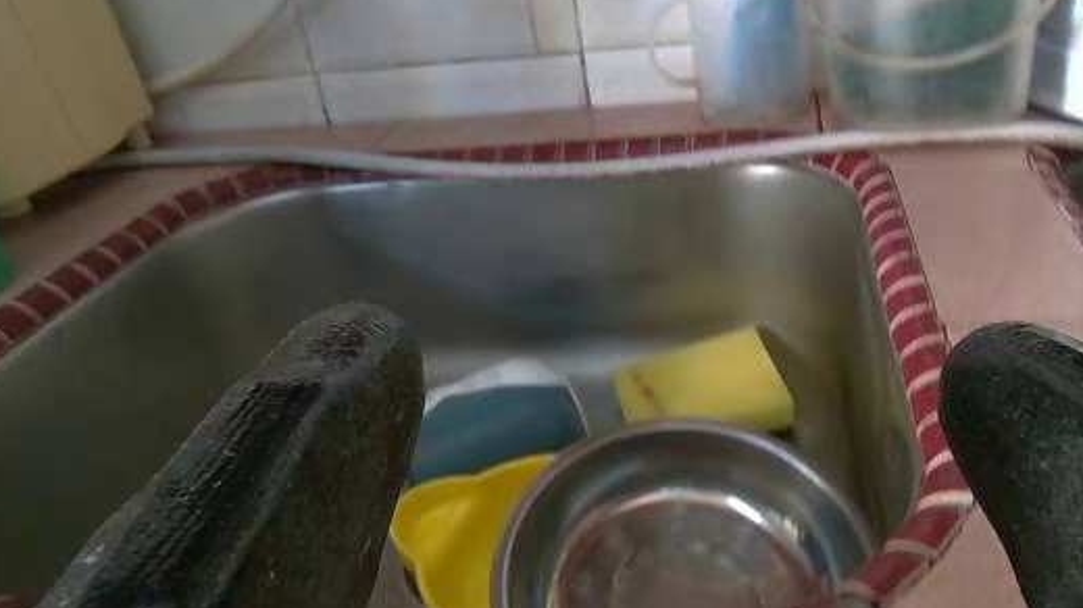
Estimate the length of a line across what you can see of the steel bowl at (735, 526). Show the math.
True size ≈ 13.8 cm
Edge pixels: (509, 526), (865, 526)
Size in the image = 865 - 509 = 356 px
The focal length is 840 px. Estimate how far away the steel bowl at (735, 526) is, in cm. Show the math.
Depth = focal length * true size / size in the image = 840 * 13.8 / 356 = 32.6 cm
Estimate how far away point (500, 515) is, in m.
0.395
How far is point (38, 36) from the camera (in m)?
0.474
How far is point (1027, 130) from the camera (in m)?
0.404
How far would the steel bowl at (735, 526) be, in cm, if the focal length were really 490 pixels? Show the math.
Depth = focal length * true size / size in the image = 490 * 13.8 / 356 = 19.0 cm
